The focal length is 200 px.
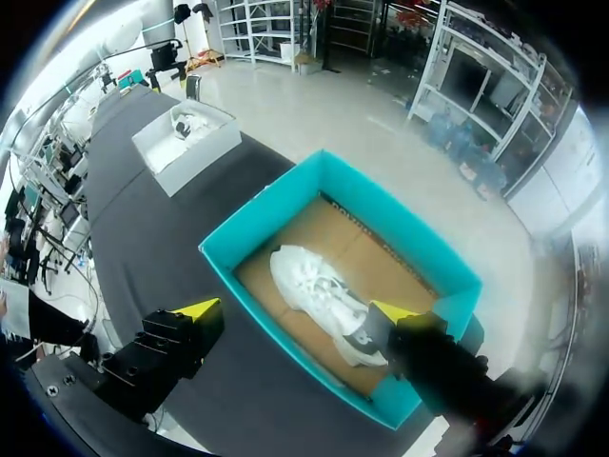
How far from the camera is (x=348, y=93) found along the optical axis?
7.221ft

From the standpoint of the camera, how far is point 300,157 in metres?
1.628

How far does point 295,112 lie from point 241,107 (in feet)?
2.351

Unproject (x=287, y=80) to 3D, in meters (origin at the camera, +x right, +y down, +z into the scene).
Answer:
(-0.151, -2.269, 2.411)

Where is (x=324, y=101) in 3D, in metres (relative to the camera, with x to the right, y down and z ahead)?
(0.332, -1.587, 2.082)

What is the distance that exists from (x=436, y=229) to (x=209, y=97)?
3.261 meters

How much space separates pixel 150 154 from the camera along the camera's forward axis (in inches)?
23.81

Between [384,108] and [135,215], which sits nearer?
[135,215]

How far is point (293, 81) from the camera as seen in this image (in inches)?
93.81

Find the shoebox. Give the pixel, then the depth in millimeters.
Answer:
(246, 223), 338 millimeters

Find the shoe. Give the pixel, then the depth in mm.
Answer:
[319,295], 304 mm

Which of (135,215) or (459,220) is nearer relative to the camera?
(135,215)

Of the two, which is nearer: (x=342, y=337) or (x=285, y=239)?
(x=342, y=337)

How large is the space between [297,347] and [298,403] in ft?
0.450

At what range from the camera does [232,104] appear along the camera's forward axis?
6.968ft

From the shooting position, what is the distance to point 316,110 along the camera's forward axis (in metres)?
1.974

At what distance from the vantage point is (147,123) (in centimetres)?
75.2

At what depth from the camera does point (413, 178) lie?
1539 mm

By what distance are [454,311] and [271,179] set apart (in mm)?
525
